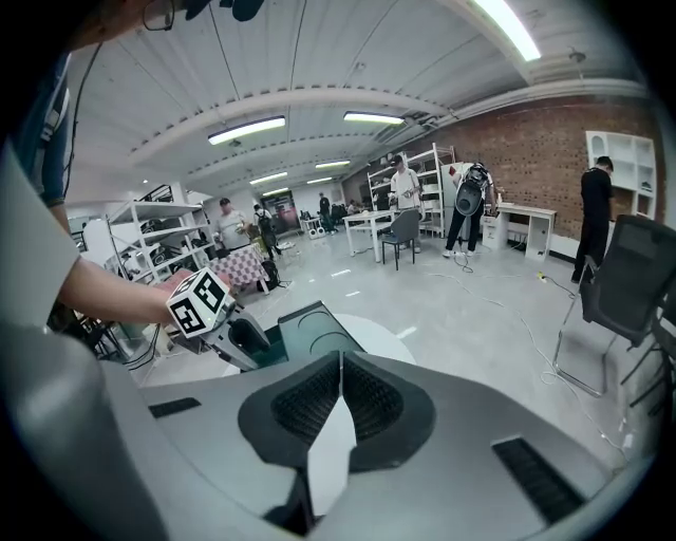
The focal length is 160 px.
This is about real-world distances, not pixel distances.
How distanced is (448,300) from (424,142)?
4.410 meters

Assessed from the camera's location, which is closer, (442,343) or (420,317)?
(442,343)

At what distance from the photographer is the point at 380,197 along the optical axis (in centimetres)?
382.8

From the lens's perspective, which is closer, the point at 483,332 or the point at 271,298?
the point at 483,332

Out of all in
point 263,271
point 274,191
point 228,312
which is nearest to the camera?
point 228,312

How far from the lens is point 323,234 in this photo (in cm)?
580.6

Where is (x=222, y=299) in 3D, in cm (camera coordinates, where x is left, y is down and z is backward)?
(19.9, 4.8, -23.1)

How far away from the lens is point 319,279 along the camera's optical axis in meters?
2.656

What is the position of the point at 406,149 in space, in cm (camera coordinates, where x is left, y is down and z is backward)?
(-202.4, -376.9, -404.5)

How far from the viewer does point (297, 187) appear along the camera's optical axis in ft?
17.137

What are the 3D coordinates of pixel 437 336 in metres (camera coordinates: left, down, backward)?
(-0.789, 0.533, -1.131)

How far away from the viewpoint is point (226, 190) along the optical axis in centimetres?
475.3

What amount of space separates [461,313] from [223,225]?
3.728m

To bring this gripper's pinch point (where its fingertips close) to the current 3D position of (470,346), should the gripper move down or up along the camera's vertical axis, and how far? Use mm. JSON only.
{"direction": "down", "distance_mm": 515}

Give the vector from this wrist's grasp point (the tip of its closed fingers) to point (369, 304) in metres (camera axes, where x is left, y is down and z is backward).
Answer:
(-0.324, 0.326, -1.642)

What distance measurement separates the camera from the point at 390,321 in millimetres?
1429

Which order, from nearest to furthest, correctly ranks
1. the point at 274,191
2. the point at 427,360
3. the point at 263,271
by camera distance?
the point at 427,360
the point at 263,271
the point at 274,191

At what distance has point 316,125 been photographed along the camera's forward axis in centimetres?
287.2

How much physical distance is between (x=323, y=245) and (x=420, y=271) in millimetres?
3272

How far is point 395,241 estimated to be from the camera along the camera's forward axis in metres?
2.156

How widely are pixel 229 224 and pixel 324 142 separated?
3.323m

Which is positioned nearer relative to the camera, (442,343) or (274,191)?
(442,343)

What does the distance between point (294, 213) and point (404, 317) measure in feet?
17.254

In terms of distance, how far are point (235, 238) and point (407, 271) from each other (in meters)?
3.041

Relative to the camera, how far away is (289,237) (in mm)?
5765

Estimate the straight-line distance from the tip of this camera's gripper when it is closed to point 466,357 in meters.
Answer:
1.314

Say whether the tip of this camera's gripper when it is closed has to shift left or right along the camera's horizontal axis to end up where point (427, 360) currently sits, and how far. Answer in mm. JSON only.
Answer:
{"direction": "right", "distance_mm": 622}
